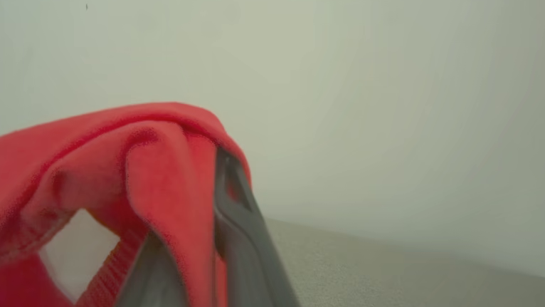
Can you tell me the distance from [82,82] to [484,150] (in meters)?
0.818

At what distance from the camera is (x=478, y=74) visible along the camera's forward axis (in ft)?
2.321

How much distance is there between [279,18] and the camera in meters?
0.609

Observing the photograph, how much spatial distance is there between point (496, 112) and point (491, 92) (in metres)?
0.047

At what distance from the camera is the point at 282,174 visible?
28.62 inches

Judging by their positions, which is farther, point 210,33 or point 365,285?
point 210,33

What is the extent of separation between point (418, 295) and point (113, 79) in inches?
24.14

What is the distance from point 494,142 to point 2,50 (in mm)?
976

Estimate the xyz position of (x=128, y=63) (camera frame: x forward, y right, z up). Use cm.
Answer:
(59.3, -26.0, 16.3)

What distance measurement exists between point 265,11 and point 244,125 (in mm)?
211

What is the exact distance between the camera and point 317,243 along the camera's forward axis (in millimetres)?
570

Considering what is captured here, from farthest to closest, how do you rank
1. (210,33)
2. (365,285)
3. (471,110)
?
1. (471,110)
2. (210,33)
3. (365,285)

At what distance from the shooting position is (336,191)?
0.762 meters

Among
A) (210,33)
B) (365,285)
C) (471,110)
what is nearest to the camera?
(365,285)

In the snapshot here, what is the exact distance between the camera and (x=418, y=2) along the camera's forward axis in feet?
2.084

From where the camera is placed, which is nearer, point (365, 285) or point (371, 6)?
point (365, 285)

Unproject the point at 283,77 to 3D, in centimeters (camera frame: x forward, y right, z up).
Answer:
(65.1, 1.9, 14.1)

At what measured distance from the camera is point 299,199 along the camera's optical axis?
755 mm

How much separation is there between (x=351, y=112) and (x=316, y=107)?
0.069 meters

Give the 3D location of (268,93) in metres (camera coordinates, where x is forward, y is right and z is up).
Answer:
(0.657, -0.009, 0.113)

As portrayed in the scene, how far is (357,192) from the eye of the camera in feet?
2.528

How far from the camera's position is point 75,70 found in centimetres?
58.1

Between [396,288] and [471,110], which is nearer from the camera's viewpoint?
[396,288]
